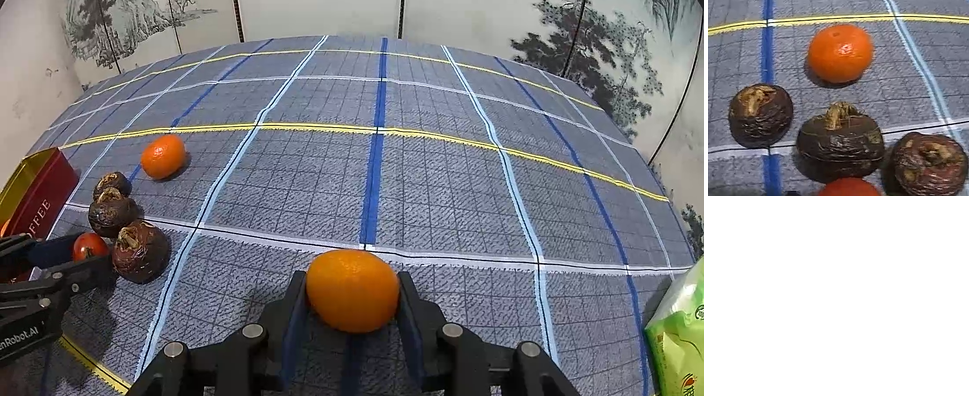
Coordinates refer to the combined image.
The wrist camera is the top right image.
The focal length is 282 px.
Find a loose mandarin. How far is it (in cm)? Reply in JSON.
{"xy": [841, 52], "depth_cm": 15.2}
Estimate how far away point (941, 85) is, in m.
0.180
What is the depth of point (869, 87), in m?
0.172
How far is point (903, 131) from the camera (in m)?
0.156
